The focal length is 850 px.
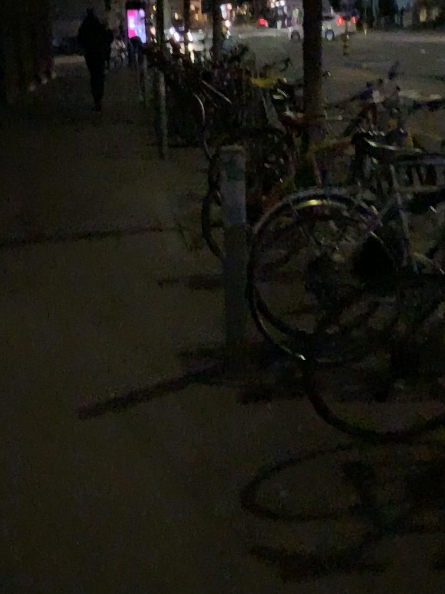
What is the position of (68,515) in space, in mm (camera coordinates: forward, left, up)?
(2564, 469, -669)

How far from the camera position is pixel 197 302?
180 inches

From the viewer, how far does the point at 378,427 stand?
3.13m

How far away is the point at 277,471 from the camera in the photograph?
285 cm

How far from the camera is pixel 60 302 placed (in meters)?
4.52

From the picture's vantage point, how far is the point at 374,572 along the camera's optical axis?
2.32 metres

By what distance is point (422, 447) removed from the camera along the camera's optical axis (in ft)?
9.87

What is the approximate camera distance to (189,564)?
234 centimetres

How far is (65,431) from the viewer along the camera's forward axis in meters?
3.11

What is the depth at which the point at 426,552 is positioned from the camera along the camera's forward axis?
241 cm
